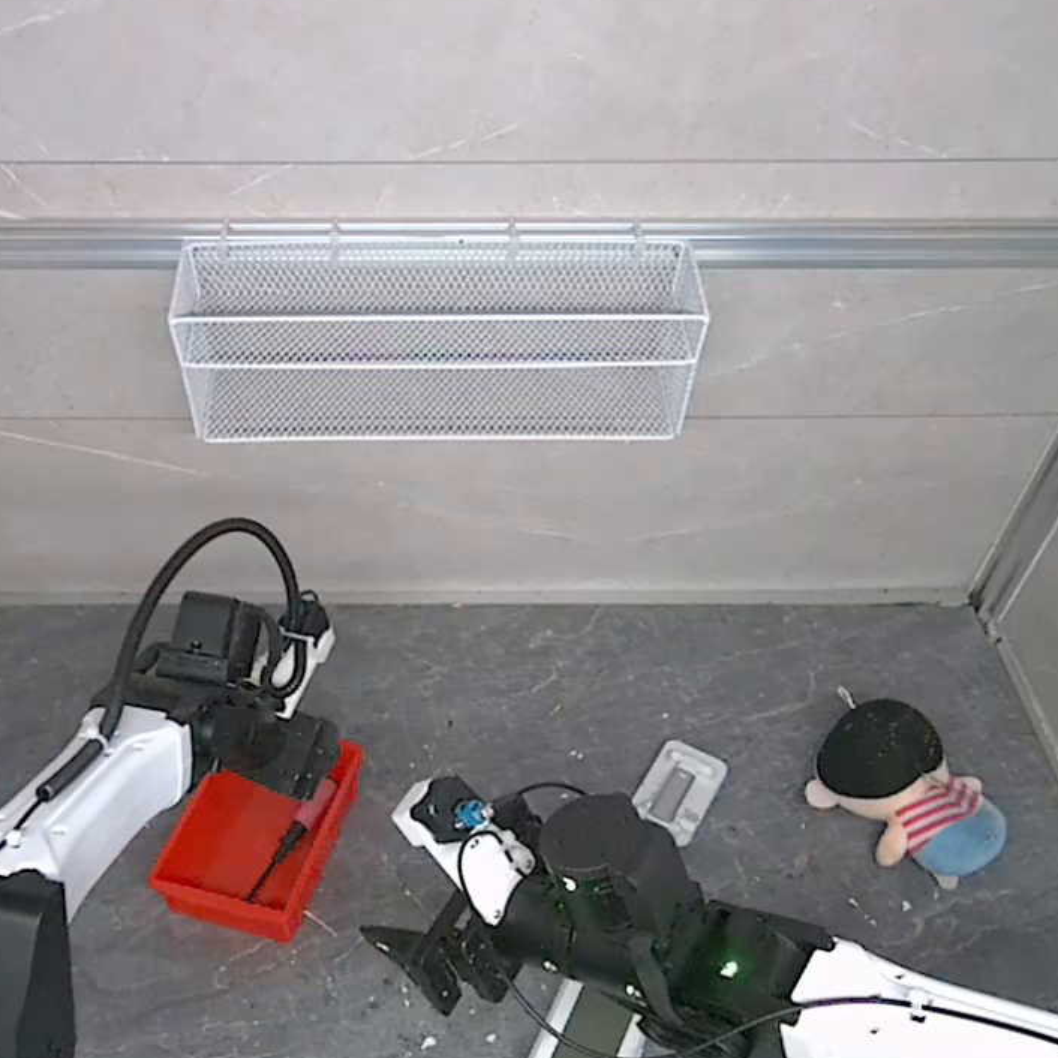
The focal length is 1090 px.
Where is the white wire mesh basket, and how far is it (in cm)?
(261, 358), 95.9 cm
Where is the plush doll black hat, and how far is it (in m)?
(878, 744), 1.000 m
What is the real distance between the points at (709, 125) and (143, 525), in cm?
67.9
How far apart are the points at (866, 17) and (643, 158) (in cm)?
18.3
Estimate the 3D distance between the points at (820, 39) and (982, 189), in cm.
20.9
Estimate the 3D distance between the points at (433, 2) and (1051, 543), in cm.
84.7
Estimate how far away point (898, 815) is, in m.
0.997
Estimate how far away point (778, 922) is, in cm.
59.2
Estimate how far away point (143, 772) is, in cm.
63.1
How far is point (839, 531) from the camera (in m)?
1.216
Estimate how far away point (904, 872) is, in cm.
101.0
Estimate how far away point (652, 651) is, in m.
1.196
